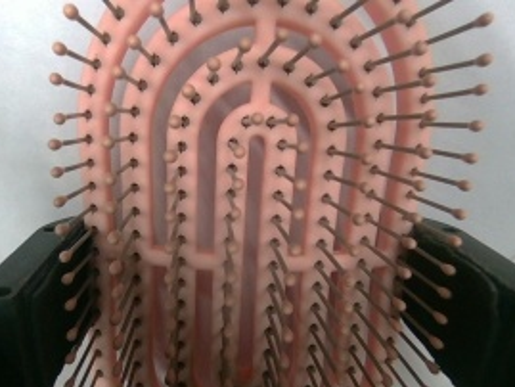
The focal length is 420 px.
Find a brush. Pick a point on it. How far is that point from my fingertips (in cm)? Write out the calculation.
Where the fingertips would meet: pixel (242, 253), depth ≈ 11.2 cm
Brush: pixel (246, 150), depth ≈ 7.4 cm
Ahead = object depth - fingertip depth = 7.4 - 11.2 = -3.8 cm
Right of the fingertips ≈ -0.2 cm
Down from the fingertips ≈ -2.1 cm
Distance = √(ahead² + right² + down²) = √((-3.8)² + (-0.2)² + (-2.1)²) = 4.3 cm
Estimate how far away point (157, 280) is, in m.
0.081
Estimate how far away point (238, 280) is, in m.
0.080
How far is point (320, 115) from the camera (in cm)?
7.4
